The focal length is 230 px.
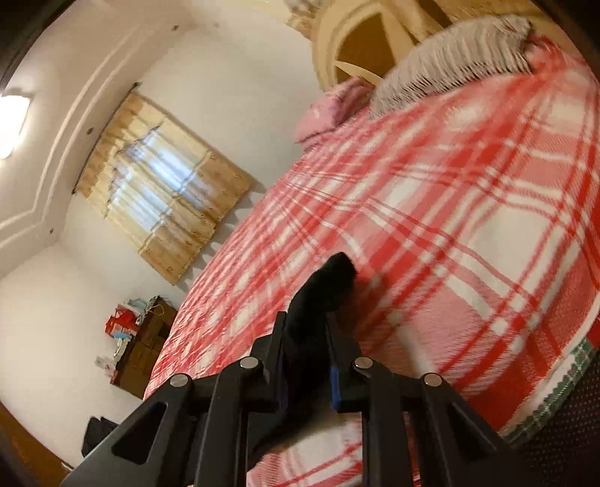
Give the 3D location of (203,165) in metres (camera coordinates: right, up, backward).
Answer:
(-1.019, 0.949, -2.081)

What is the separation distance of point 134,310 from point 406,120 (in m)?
3.163

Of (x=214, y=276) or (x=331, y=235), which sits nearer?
(x=331, y=235)

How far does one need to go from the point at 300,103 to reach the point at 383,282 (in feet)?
8.176

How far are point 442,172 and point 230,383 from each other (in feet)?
0.800

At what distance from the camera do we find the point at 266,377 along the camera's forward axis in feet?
0.231

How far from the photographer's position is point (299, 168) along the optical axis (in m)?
1.157

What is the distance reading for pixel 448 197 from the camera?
0.159 metres

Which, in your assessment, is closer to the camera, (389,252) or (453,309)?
(453,309)

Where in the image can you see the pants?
[330,281]

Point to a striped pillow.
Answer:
(450,63)

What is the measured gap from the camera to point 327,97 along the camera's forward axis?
3.353 feet

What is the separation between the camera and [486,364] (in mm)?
71

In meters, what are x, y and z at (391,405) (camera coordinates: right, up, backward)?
(0.026, -0.042, -0.053)

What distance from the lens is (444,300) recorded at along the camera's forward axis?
0.110 m

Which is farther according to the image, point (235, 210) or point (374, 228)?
point (235, 210)

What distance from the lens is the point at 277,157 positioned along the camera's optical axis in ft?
7.326

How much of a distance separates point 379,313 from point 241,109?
98.47 inches

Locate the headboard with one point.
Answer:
(359, 45)

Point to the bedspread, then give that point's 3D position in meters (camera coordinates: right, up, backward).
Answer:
(450,224), at (0.107, 0.024, -0.140)

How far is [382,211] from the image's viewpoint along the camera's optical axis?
10.07 inches
